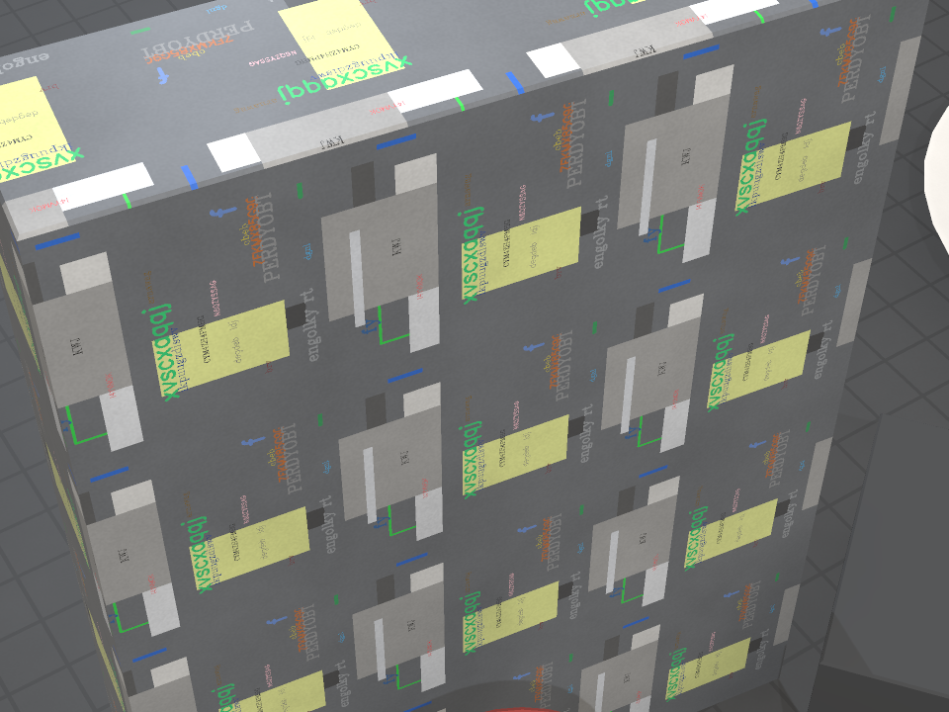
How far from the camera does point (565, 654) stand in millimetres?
549

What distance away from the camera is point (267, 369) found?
40.8cm

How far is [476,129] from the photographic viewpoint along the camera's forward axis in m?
0.385

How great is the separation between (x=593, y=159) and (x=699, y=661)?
0.761ft

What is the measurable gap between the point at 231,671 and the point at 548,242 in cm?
14.7

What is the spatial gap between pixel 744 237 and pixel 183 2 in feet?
1.600

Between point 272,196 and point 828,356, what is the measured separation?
0.188m

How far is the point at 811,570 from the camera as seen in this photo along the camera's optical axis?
651 mm

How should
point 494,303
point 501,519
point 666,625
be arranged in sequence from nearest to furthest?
point 494,303 < point 501,519 < point 666,625

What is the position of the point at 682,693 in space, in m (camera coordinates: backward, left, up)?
(-0.598, -0.067, -0.108)

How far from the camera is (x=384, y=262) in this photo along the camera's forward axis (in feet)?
1.315

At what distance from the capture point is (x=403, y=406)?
437 mm

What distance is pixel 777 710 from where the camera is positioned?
0.612 metres

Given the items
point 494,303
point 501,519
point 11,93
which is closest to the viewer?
point 11,93

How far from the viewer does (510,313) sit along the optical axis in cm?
43.1

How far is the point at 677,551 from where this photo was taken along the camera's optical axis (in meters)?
0.536

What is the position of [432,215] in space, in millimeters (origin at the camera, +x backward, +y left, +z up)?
(-397, 9, 30)

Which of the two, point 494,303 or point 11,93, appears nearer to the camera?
point 11,93

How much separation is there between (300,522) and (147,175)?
116 millimetres

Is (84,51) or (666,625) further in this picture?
(666,625)

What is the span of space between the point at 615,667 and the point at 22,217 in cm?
27.5

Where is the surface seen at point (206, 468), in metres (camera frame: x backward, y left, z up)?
(-0.422, 0.061, -0.025)

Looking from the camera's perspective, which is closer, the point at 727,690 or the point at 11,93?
the point at 11,93
